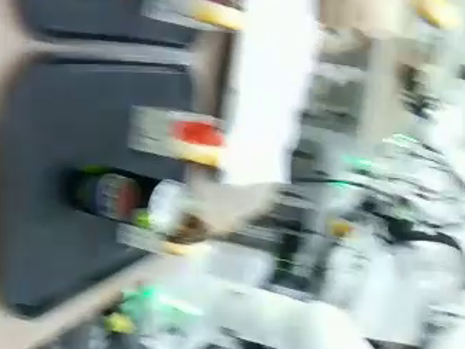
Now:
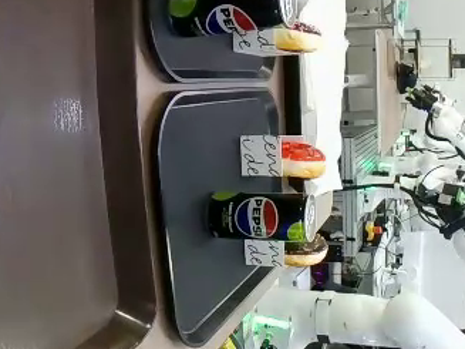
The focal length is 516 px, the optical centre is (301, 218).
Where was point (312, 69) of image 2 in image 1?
[245, 48]
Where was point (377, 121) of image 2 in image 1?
[361, 118]
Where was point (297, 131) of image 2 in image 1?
[218, 112]
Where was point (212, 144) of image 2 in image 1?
[90, 111]
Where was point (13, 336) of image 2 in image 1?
out of view
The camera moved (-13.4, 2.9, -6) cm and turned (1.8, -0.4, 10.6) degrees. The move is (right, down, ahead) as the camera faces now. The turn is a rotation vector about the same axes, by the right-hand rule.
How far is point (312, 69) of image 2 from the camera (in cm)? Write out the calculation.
Match in image 1: (245, 48)
Lens distortion: too large to triangulate
Depth ≈ 78.5 cm
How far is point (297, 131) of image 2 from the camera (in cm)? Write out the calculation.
Match in image 1: (218, 112)
Lens distortion: small
Without the rotation = (218, 112) rotated by (-1.8, 0.4, -10.6) degrees = (206, 145)
Shift in x = 206 − 297 = -91 px
Pixels from centre = 206 − 301 = -95 px
Depth = (focal length × move right − pixels from centre × move ahead) / shift = (516 × (-13.4) − (-95) × (-6)) / (-91) = (-6914.4 − 570) / (-91) = -7484.4 / (-91) = 82.2 cm
